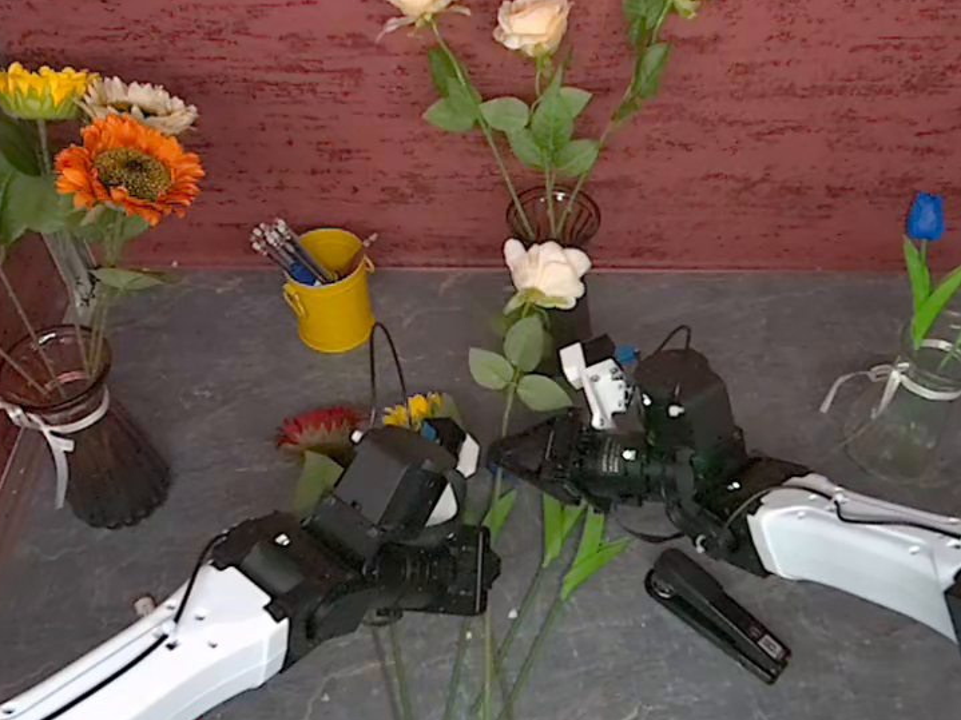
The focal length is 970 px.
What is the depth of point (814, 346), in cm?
117.3
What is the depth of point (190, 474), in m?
1.04
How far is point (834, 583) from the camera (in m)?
0.63
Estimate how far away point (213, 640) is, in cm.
52.0
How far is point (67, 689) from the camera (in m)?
0.47
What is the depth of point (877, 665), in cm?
92.0
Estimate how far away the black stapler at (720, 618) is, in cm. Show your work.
Actual size ~ 15.2 cm
Edge pixels: (655, 564), (785, 673)
Size in the image = sqrt((785 - 655)**2 + (673 - 564)**2) = 170 px
Distance = focal length * actual size / size in the image = 970 * 15.2 / 170 = 86.7 cm
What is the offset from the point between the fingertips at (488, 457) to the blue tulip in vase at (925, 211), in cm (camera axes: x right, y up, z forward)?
40.1, 22.4, 2.6
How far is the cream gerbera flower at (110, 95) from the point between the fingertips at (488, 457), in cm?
44.1
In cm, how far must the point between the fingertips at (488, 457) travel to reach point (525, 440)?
4.5
